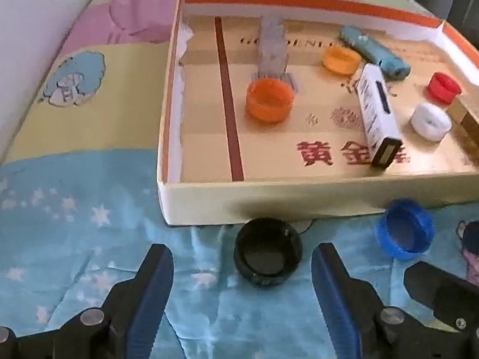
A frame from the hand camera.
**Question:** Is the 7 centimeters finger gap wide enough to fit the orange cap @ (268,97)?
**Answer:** Yes

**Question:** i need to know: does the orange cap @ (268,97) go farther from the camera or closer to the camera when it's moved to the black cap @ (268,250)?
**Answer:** Closer

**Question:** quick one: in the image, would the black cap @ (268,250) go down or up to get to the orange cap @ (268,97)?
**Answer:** Up

